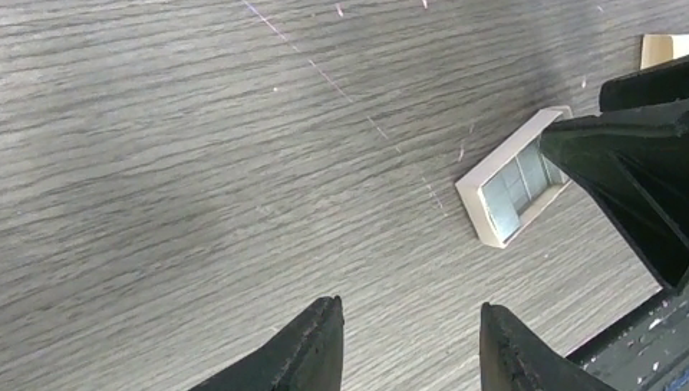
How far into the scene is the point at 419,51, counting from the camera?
Close to 21.7 centimetres.
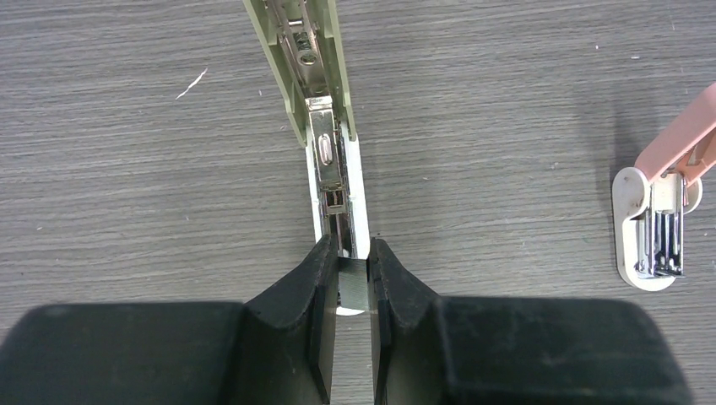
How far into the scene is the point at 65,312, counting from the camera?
Close to 3.3 centimetres.
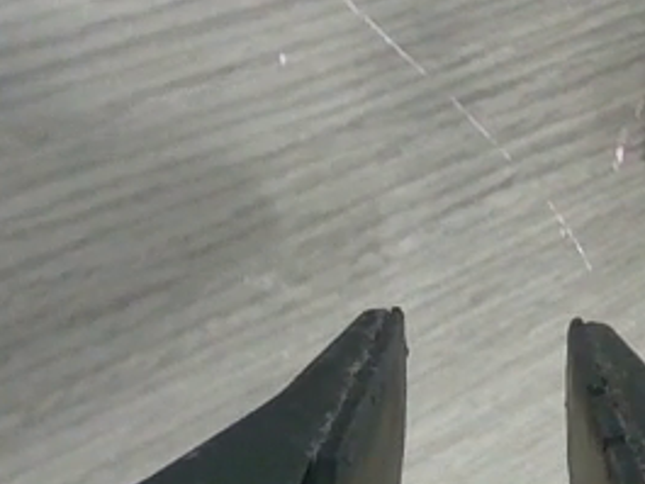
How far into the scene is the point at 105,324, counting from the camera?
Close to 16.5 centimetres.
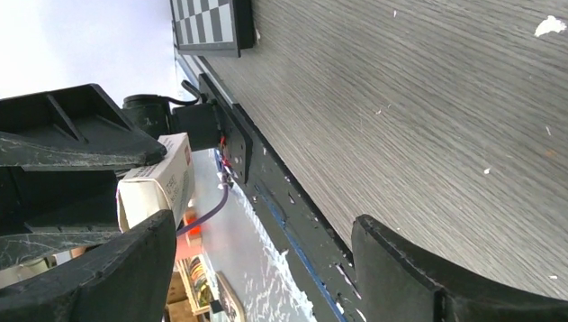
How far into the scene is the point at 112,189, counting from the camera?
Close to 21.0 centimetres.
